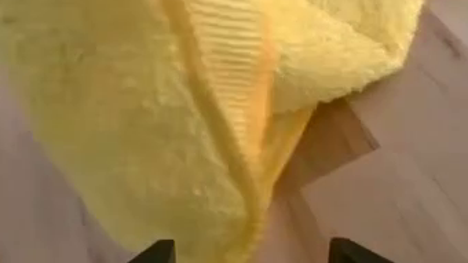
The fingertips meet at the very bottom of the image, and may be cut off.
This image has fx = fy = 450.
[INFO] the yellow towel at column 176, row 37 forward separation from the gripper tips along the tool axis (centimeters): 1.4
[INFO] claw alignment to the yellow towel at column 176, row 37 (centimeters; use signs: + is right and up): [-2.0, 5.1]
